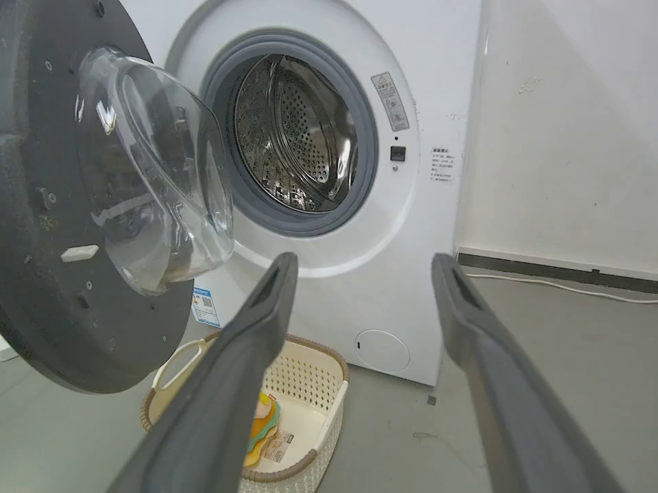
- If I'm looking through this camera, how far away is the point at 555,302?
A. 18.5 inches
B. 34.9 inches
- B
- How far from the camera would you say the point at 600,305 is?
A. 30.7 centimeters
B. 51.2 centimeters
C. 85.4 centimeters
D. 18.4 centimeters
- C
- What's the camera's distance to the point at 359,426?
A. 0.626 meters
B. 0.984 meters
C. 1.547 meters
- A
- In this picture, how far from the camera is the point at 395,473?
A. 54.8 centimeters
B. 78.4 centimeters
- A
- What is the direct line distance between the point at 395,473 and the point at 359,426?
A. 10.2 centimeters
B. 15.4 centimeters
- A
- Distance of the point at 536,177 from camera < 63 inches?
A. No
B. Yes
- B
